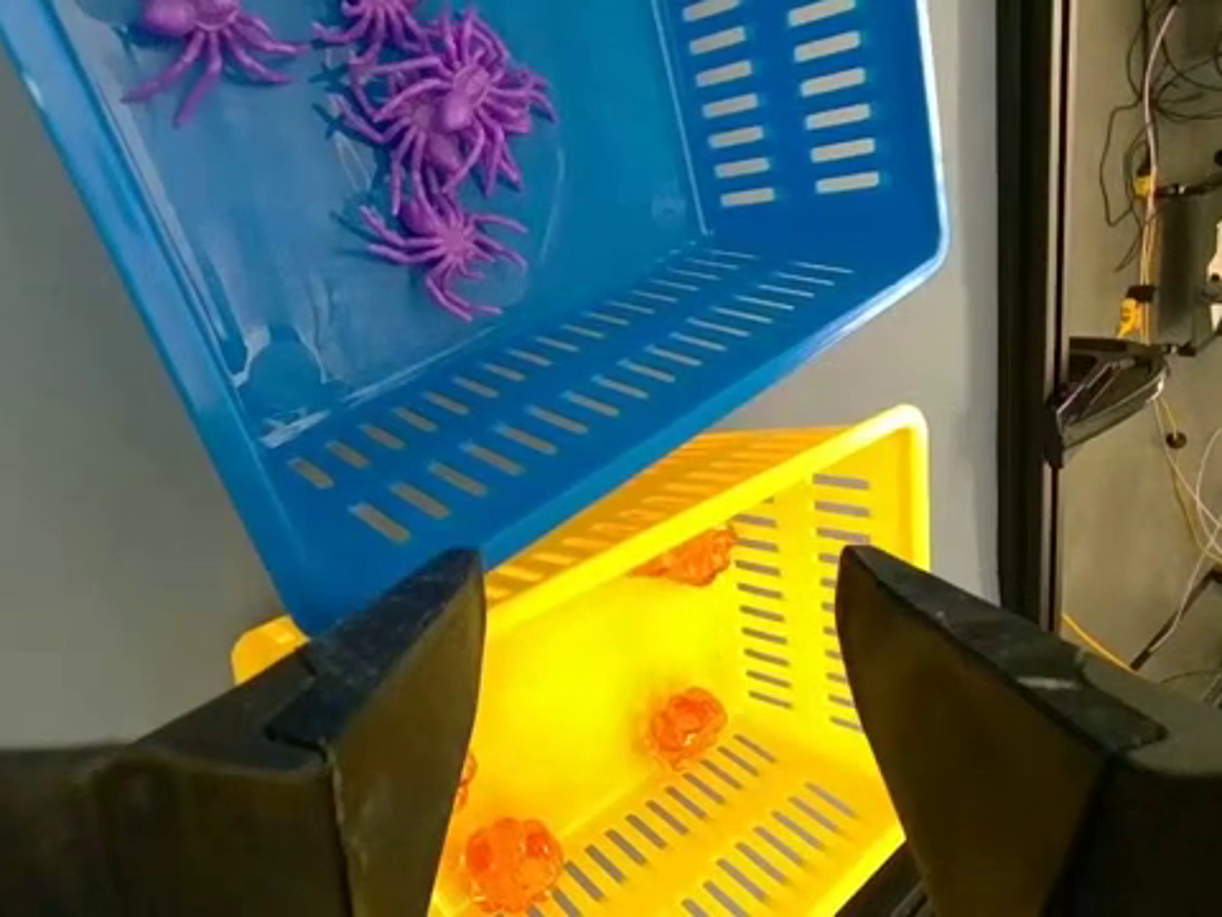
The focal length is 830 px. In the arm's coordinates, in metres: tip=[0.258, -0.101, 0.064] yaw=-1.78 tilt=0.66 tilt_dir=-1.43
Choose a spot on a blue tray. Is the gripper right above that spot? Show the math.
Blue tray: pixel (538, 281)
Spot straight below the gripper: (576, 562)
Offset right in the picture: about 0.027 m, ignoring height (the point only appears left of the landing spot because of the viewpoint)
Offset up in the picture: about 0.045 m
Picture right, in the arm's axes = (cos(yaw), sin(yaw)) = (cos(-1.78), sin(-1.78)) = (-0.208, -0.978)
Picture up, in the arm's axes = (-sin(yaw), cos(yaw)) = (0.978, -0.208)
Move = offset right * picture right + offset up * picture up = 0.027 * (-0.208, -0.978) + 0.045 * (0.978, -0.208) = (0.038, -0.036) m
Target = tip + move = (0.258, -0.101) + (0.038, -0.036) = (0.296, -0.137) m
Distance to move = sqrt(0.038^2 + (-0.036)^2) = 0.052 m
Lined up (within 0.02 m)? 0.052 >= 0.02, so no
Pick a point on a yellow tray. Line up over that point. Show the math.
Yellow tray: pixel (798, 635)
Spot straight below the gripper: (576, 562)
Offset right in the picture: about 0.100 m
Offset up in the picture: about -0.045 m
Picture right, in the arm's axes = (cos(yaw), sin(yaw)) = (cos(-1.78), sin(-1.78)) = (-0.208, -0.978)
Picture up, in the arm's axes = (-sin(yaw), cos(yaw)) = (0.978, -0.208)
Move = offset right * picture right + offset up * picture up = 0.100 * (-0.208, -0.978) + (-0.045) * (0.978, -0.208) = (-0.065, -0.088) m
Target = tip + move = (0.258, -0.101) + (-0.065, -0.088) = (0.193, -0.189) m
Distance to move = sqrt((-0.065)^2 + (-0.088)^2) = 0.109 m
Lined up before moving (within 0.02 m)? 0.109 >= 0.02, so no
